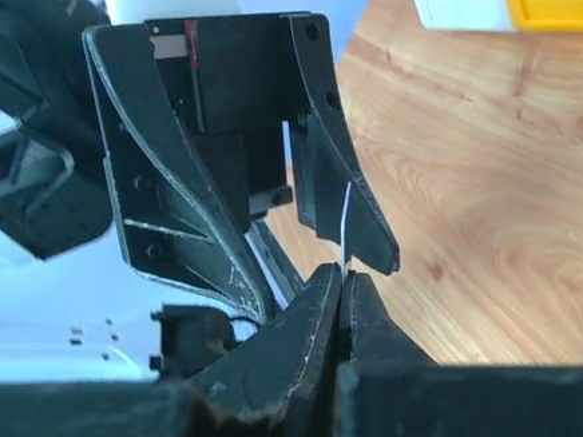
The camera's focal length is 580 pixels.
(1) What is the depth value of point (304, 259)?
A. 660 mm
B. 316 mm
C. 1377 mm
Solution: A
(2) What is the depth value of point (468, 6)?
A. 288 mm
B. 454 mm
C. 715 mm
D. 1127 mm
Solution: B
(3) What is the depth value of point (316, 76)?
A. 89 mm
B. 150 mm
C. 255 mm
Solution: C
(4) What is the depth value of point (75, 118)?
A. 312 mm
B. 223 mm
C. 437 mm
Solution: A
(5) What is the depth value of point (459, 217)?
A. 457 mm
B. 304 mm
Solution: A
